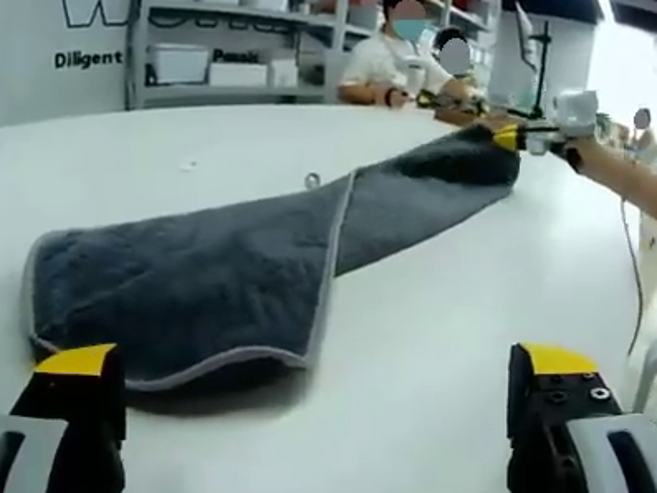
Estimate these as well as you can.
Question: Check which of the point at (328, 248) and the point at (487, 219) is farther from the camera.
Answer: The point at (487, 219).

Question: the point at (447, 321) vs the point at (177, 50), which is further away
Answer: The point at (177, 50).

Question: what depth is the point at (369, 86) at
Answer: Approx. 154.1 centimetres.

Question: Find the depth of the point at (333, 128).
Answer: Approx. 88.6 centimetres.

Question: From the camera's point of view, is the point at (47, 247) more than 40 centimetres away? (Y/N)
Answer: N.

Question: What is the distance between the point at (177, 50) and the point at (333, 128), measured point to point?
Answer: Approx. 174.0 centimetres.

